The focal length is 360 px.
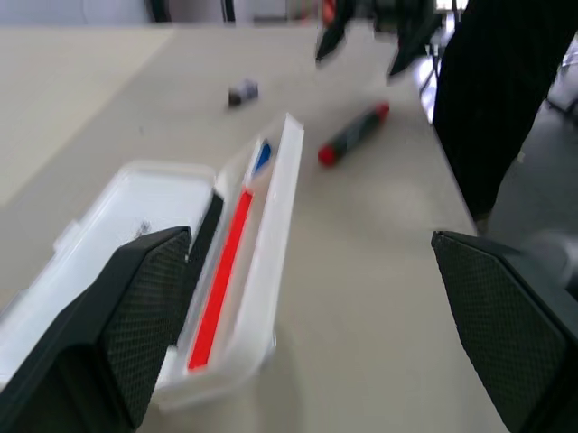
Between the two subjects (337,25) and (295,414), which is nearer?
(295,414)

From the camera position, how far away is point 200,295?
0.175 meters

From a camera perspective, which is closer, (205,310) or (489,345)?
(489,345)

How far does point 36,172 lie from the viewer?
304 mm

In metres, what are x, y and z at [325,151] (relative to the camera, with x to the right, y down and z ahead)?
(0.029, -0.054, 0.284)

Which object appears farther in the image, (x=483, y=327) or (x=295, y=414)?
(x=295, y=414)

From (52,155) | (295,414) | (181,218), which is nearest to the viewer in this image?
(295,414)

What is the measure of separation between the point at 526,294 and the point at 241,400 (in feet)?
0.388

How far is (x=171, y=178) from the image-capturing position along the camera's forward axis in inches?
10.61

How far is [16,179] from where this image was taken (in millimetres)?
298

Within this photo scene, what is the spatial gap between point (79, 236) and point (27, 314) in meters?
0.062

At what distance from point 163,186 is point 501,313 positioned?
237 mm

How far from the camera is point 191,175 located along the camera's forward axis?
0.886 ft

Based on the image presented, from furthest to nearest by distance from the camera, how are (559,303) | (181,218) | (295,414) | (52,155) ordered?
(52,155)
(181,218)
(295,414)
(559,303)

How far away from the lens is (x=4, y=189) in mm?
287

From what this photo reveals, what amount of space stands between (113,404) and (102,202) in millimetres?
221

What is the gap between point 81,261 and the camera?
0.685 feet

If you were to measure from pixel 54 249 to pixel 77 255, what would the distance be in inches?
0.87

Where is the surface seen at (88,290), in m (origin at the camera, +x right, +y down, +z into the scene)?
(-0.037, 0.013, 0.065)

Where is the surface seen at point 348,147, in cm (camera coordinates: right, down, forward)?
(4.9, -6.0, 29.8)

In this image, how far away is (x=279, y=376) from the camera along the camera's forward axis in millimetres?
153

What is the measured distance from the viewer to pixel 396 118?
33.9 centimetres

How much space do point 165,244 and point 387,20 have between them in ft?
1.036
